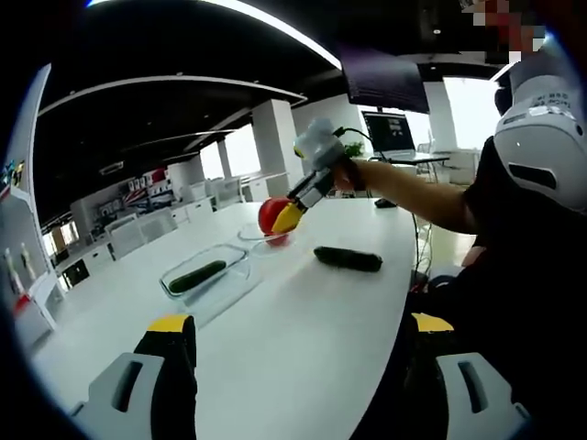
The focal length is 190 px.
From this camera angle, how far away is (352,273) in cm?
35.1

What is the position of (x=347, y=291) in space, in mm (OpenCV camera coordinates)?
(79, 115, 305)

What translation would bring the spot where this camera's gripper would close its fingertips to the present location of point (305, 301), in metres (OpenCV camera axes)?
(0.012, 0.079, 0.181)

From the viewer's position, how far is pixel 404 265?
0.331 meters

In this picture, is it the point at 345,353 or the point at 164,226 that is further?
the point at 164,226

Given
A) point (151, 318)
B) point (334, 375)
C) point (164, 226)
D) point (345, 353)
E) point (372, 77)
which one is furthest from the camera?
point (164, 226)

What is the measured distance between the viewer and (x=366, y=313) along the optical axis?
25.0 centimetres

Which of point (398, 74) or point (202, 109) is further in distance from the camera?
point (202, 109)

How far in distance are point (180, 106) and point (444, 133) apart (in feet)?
18.556

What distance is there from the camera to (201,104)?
318.4 cm

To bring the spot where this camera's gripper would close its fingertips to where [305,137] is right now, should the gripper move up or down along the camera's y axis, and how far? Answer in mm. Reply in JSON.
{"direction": "up", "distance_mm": 191}

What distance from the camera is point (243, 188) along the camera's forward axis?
10.018ft

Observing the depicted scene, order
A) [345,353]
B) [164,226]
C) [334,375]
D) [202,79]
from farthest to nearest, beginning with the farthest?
[202,79], [164,226], [345,353], [334,375]

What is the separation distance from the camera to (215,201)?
261.6 centimetres

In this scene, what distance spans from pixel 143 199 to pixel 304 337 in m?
8.783

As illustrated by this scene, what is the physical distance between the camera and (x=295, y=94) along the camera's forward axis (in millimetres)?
3889

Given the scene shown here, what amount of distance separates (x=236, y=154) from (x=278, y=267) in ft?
20.179

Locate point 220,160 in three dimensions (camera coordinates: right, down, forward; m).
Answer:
(-2.602, -2.044, 5.768)

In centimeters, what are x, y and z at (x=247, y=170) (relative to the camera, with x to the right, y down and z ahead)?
(-165.4, -163.8, 578.4)

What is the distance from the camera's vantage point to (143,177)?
600.1cm

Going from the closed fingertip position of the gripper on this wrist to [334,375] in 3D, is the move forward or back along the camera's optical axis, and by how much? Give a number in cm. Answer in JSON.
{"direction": "forward", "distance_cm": 4.3}

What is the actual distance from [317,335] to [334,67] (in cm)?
419.1

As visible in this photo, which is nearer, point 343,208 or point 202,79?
point 343,208

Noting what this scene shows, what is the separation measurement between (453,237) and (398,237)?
73.53 inches

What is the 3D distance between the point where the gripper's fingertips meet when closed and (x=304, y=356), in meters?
0.139

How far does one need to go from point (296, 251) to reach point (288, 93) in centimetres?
444.2

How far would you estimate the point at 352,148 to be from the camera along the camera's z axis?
2.670 metres
